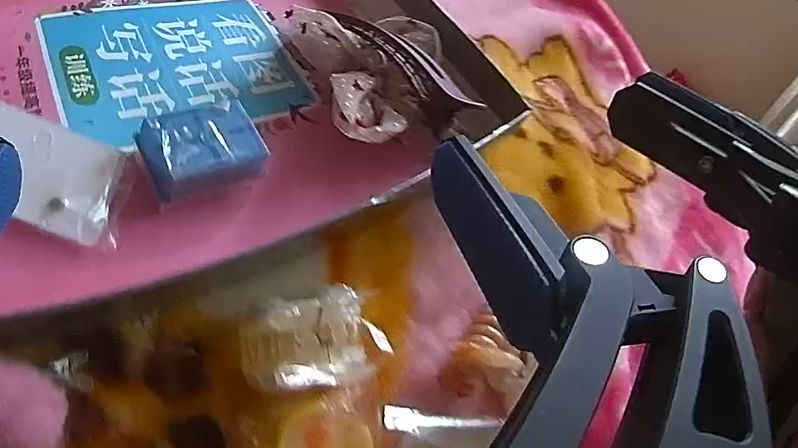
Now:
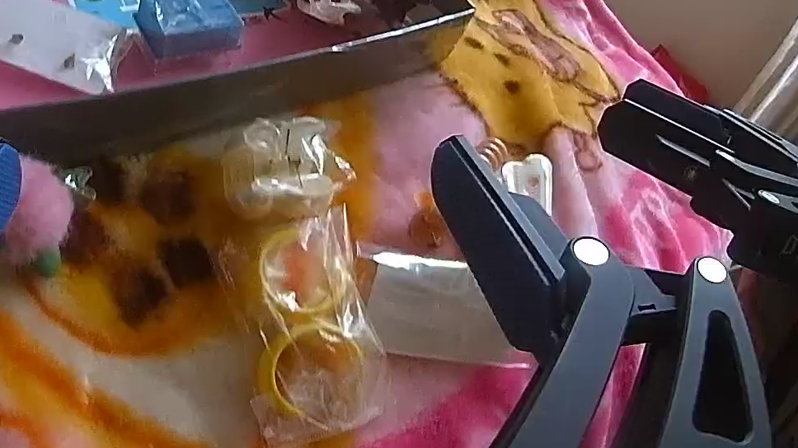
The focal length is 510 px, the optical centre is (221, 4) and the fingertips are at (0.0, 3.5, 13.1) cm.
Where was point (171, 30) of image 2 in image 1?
[181, 170]
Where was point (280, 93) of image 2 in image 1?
[310, 245]
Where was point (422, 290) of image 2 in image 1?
out of view
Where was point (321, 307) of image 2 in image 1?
out of view
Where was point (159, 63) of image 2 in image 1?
[166, 206]
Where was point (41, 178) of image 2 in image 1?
[28, 392]
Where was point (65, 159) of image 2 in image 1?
[57, 336]
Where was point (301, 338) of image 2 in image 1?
out of view
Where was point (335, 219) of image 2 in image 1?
[365, 396]
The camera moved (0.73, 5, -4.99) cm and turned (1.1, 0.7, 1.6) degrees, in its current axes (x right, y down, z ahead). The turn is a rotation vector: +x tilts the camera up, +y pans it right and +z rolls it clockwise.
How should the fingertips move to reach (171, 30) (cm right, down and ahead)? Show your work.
Same point in image 1: (181, 170)
Lens distortion: small
With the camera's turn undone = (181, 170) rotated by (-1.1, -0.7, -1.6) degrees = (179, 182)
Shift in y = 182 - 30 = 152 px
Pixels from centre = 182 - 4 = 178 px
Depth = (focal length * move down - pixels from centre * move ahead) / shift = (510 * 5 - 178 * (-4.99)) / 152 = (2550 - (-888.22)) / 152 = 3438.22 / 152 = 22.6 cm
Right of the camera = (x - centre x) * depth / focal length = (171 - 221) * 22.6 / 510 = -2.2 cm
Down from the camera = (y - centre y) * depth / focal length = (30 - 4) * 22.6 / 510 = 1.2 cm
Offset = (right, down, depth) - fingertips = (-2.2, 1.2, 22.6) - (0.0, 3.5, 13.1) = (-2.2, -2.3, 9.5) cm
Between the fingers? no
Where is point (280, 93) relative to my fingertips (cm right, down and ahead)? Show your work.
Same point in image 1: (310, 245)
Lens distortion: too large to triangulate
Depth: about 21.3 cm
Right of the camera = (x - centre x) * depth / focal length = (280 - 221) * 21.3 / 510 = 2.5 cm
Down from the camera = (y - centre y) * depth / focal length = (93 - 4) * 21.3 / 510 = 3.7 cm
Offset = (right, down, depth) - fingertips = (2.5, 3.7, 21.3) - (0.0, 3.5, 13.1) = (2.5, 0.2, 8.2) cm
Between the fingers? no
